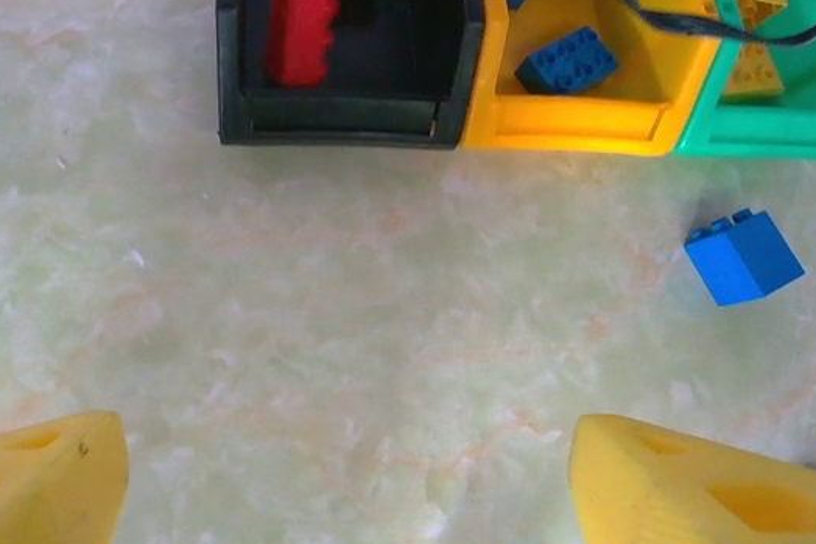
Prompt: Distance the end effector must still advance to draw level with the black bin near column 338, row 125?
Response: 21.4 cm.

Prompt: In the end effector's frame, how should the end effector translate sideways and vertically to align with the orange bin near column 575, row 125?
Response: Right by 11.6 cm, down by 4.1 cm.

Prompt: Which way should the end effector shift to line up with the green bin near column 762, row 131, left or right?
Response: Right.

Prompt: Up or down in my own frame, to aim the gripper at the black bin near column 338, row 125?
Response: Down.

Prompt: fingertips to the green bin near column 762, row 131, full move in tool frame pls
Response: Right by 22.5 cm, down by 5.0 cm, forward by 24.8 cm.

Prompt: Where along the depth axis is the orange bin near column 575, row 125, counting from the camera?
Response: 31.5 cm.

